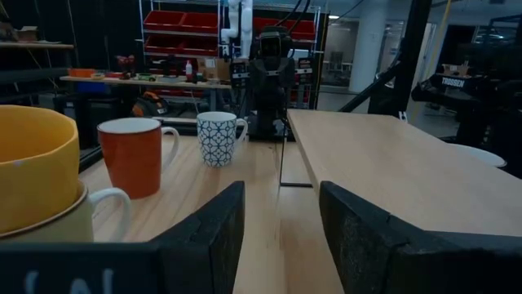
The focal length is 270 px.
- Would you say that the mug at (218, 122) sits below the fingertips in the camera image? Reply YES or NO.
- NO.
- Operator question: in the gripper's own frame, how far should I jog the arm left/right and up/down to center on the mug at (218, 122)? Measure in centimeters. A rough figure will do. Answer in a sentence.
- The alignment correction needed for the mug at (218, 122) in the tool frame is 10 cm to the left and 8 cm down.
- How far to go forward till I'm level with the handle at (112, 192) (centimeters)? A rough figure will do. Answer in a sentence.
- The approach-axis offset between the TCP and the handle at (112, 192) is 15 cm.
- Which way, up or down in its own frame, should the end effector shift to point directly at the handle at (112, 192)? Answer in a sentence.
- In gripper coordinates, pointing straight at the handle at (112, 192) requires the gripper to move down.
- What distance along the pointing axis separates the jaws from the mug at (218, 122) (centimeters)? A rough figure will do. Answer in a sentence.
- Depth-wise, along the approach, the mug at (218, 122) lies in front of the fingers by 43 cm.
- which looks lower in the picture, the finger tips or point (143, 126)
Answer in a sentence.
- The finger tips are lower in the picture.
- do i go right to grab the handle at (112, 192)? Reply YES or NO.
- NO
